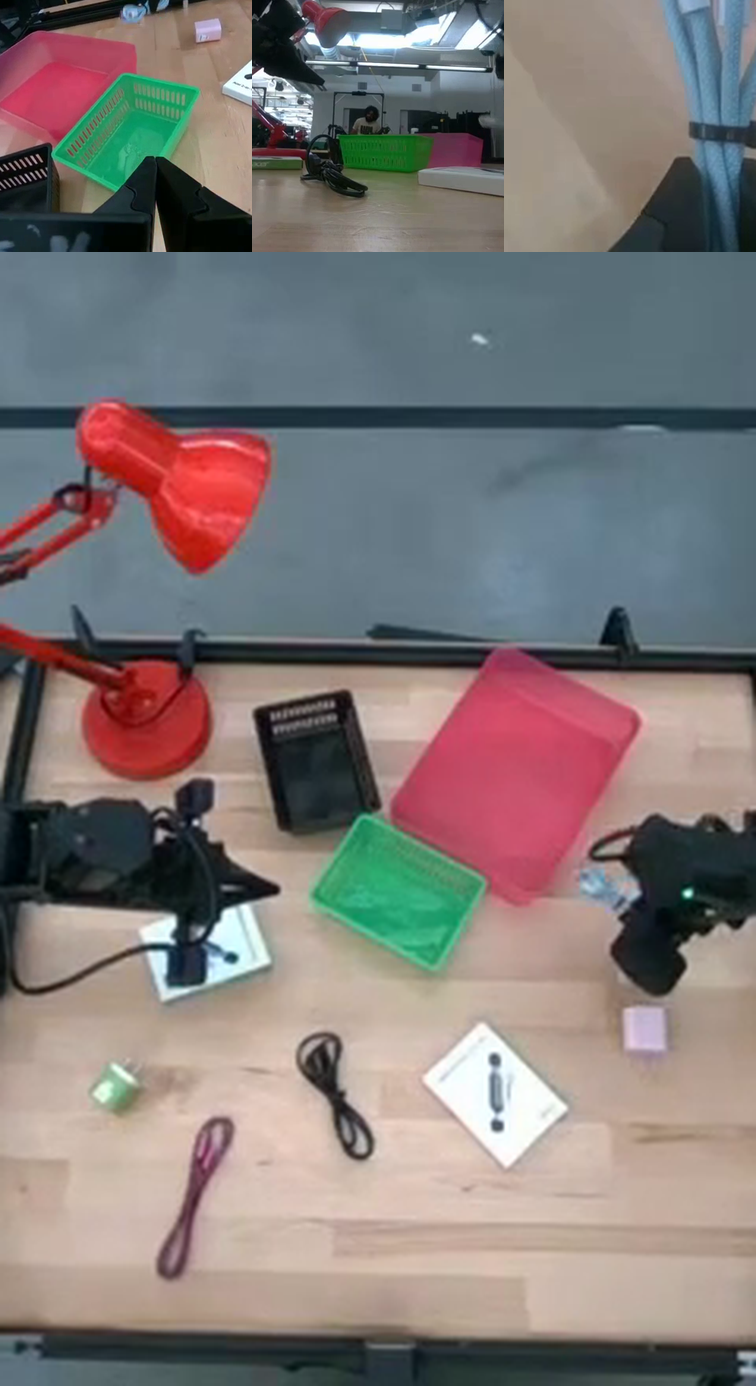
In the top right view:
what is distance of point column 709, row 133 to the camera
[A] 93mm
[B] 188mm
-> [A] 93mm
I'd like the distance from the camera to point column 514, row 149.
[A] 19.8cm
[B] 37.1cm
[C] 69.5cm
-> [A] 19.8cm
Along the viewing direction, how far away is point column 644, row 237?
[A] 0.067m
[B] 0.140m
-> [A] 0.067m
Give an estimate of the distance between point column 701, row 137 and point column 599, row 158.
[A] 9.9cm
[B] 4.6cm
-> [A] 9.9cm
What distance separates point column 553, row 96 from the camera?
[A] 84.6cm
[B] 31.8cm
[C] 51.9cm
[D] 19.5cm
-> [D] 19.5cm
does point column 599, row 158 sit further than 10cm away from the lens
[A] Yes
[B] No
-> [A] Yes
